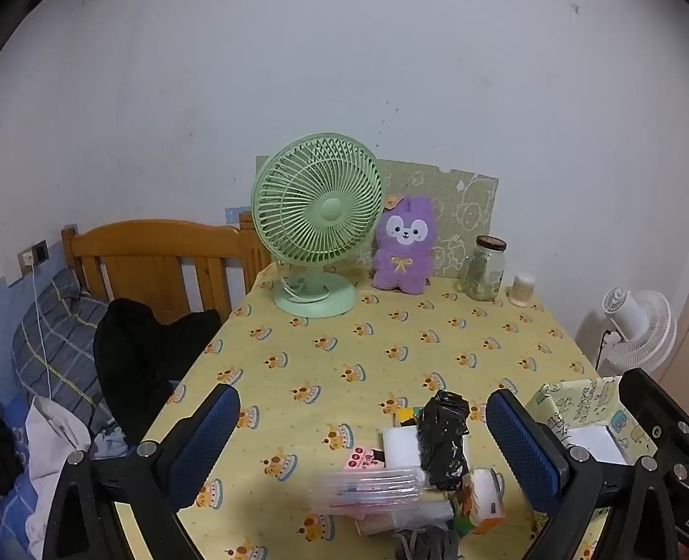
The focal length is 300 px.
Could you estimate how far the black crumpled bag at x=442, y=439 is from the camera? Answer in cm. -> ~23.1 centimeters
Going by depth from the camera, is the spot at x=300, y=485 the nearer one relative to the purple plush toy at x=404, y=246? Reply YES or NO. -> YES
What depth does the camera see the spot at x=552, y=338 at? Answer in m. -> ~0.491 meters
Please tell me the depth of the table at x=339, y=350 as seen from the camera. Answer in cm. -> ~46.1 centimeters
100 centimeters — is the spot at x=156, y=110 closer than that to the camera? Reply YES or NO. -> YES
